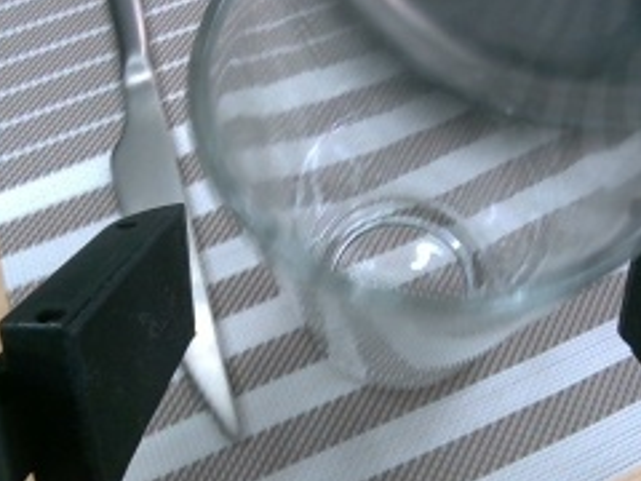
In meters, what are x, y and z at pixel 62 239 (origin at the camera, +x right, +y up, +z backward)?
(-0.080, 0.001, -0.185)

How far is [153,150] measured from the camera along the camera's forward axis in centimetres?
19.0

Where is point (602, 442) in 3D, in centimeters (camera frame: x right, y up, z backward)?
(7.6, -5.5, -15.3)

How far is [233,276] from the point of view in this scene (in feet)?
0.580

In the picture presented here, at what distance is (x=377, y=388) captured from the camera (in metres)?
0.163

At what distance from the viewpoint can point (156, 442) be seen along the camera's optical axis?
0.536 feet

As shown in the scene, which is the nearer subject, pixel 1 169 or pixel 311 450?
pixel 311 450

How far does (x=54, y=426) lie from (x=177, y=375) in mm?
100

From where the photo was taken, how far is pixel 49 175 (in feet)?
0.632

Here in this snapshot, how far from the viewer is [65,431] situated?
0.071 meters

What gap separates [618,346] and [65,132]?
0.186 meters

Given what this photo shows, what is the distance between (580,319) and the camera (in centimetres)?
16.4

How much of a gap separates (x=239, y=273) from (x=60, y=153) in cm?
7.4

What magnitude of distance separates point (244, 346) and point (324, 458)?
0.126ft

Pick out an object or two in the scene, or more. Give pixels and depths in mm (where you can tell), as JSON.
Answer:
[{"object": "glass", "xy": [458, 145]}, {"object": "striped placemat", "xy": [30, 92], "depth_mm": 204}]

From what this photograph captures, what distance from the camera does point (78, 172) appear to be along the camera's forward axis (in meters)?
0.192

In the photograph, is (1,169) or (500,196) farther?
(1,169)

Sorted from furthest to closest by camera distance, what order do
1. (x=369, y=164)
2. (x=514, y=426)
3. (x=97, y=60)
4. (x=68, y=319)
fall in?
(x=97, y=60), (x=369, y=164), (x=514, y=426), (x=68, y=319)
